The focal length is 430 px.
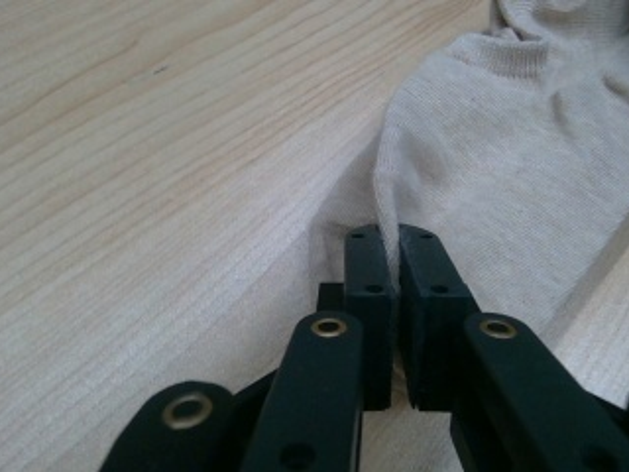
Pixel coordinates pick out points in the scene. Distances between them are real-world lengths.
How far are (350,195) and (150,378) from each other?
79mm

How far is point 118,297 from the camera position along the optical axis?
132 mm

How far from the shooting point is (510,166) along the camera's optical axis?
0.479ft

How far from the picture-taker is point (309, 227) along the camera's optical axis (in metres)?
0.141

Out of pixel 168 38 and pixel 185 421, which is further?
pixel 168 38

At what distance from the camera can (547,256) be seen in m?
0.122

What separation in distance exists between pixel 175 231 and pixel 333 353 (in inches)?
3.66

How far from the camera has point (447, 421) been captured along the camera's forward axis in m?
0.115

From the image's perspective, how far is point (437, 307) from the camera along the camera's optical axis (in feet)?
0.246

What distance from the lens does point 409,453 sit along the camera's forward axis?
4.37 inches

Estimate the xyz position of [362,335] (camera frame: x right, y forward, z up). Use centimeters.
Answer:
(0.8, 6.9, -1.6)

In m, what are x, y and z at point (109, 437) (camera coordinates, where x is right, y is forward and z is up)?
(-0.053, 0.114, -0.052)

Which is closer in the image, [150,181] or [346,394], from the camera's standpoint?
[346,394]

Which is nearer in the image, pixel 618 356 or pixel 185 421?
pixel 185 421

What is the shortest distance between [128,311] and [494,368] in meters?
0.107

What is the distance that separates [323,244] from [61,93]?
0.404ft

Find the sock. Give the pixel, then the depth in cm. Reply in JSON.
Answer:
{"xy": [527, 148], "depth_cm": 15.2}

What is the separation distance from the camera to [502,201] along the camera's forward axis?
0.135 m
